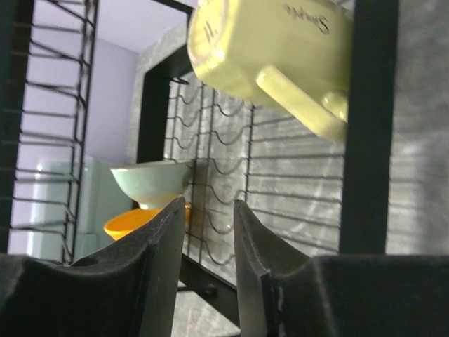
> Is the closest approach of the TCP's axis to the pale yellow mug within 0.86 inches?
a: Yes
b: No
b: No
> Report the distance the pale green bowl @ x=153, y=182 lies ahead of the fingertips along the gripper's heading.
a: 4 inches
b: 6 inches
b: 6 inches
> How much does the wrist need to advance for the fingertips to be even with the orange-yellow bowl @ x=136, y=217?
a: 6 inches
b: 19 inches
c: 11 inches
a: 6 inches
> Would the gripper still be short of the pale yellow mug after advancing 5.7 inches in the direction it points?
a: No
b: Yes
a: No
